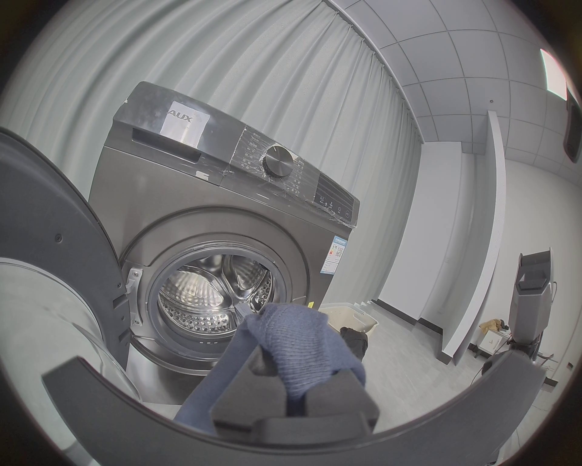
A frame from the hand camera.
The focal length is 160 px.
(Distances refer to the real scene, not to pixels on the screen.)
the spot at (352, 165) → the spot at (177, 126) length: 125 cm
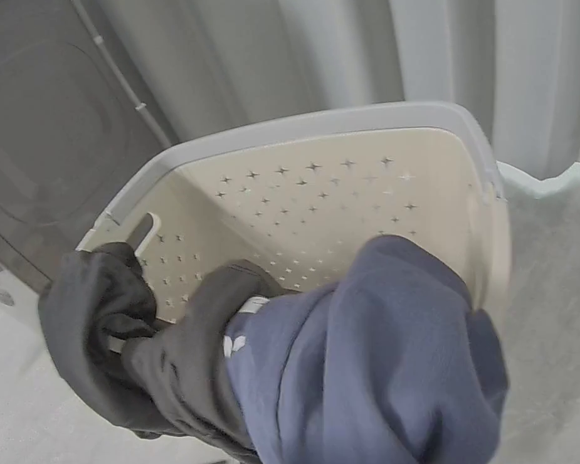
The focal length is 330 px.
the spot at (67, 377) → the spot at (22, 398) length: 89 cm
